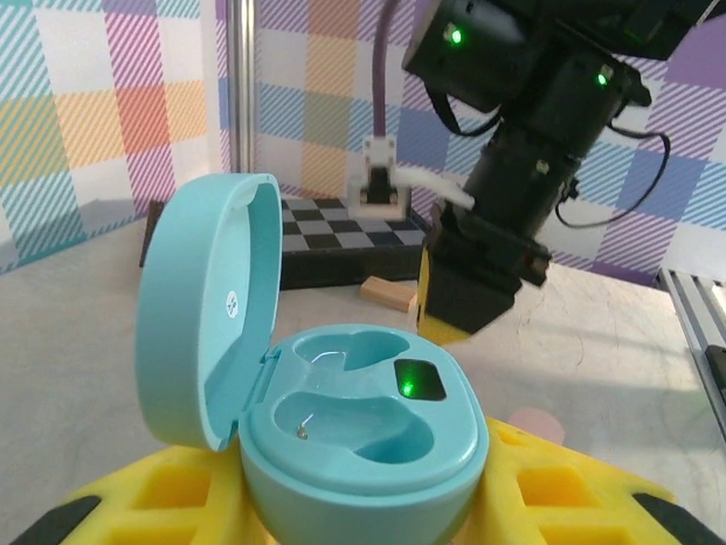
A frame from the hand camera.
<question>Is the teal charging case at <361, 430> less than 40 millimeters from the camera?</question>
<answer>no</answer>
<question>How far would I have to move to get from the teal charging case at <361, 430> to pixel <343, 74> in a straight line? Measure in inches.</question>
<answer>About 30.3 inches.</answer>
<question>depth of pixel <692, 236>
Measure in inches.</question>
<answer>Depth: 25.9 inches.</answer>
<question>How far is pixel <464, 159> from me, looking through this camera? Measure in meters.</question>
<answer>0.739 meters or so.</answer>
